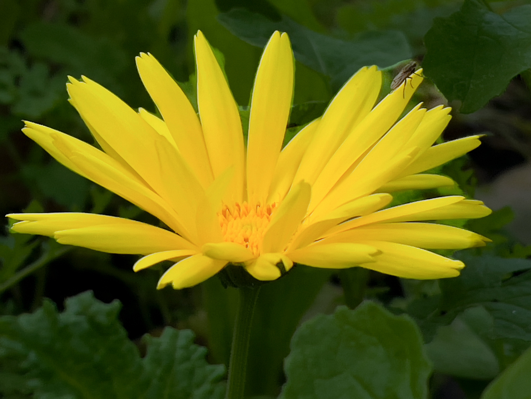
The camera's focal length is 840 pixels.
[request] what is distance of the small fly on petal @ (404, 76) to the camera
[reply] roughly 12.0 cm
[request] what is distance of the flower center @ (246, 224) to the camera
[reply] roughly 12.4 cm
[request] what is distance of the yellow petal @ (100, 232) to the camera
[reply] roughly 9.6 cm
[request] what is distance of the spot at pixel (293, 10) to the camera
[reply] roughly 17.1 cm
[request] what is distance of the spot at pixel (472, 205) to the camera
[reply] roughly 10.7 cm
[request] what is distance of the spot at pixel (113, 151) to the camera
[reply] roughly 11.2 cm
